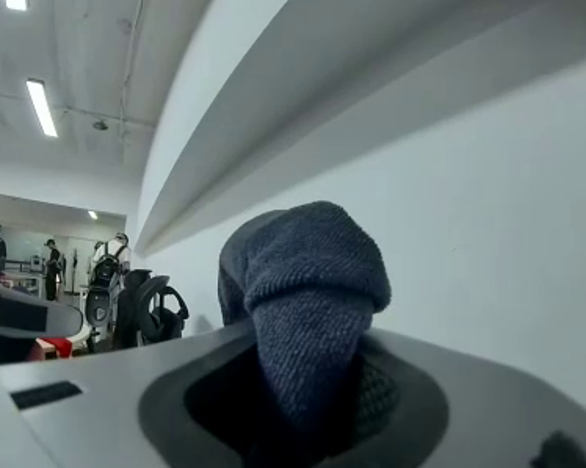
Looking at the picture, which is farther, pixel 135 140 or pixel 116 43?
pixel 135 140

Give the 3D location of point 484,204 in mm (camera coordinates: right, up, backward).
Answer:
(183, 24, -187)

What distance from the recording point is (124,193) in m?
3.531

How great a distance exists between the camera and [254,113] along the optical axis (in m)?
0.440

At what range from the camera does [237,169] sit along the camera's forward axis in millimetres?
676

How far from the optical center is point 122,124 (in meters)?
2.566

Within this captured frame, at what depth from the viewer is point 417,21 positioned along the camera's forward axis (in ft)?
0.718

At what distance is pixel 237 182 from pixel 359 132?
0.434 m

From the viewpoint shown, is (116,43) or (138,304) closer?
(138,304)

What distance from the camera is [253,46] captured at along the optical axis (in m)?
0.271

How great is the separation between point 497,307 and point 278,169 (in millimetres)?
436

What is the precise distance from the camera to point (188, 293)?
1.009m

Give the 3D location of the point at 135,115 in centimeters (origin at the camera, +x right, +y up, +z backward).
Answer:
(-211.5, 151.8, -257.1)

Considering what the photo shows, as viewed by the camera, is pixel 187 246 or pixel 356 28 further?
pixel 187 246

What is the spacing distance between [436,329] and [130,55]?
9.527ft

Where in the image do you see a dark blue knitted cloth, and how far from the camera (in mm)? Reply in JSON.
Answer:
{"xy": [304, 279], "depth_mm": 80}

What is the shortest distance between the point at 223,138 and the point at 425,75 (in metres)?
0.451

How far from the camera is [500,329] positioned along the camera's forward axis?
0.553 feet
